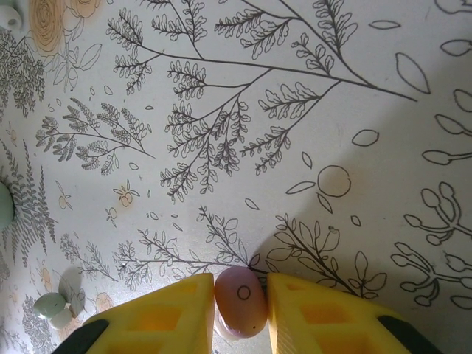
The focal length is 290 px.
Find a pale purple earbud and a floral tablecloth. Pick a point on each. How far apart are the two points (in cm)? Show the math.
Pale purple earbud: pixel (240, 295), depth ~ 8.8 cm
Floral tablecloth: pixel (295, 110), depth ~ 8.1 cm
Offset across the image ~ 5.7 cm
Depth offset = 8.8 - 8.1 = 0.7 cm
Total distance = sqrt(offset across the image**2 + depth offset**2) = sqrt(5.7**2 + 0.7**2) = 5.7 cm
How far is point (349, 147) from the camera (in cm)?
7.5
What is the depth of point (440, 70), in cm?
6.2
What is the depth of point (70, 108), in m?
0.151
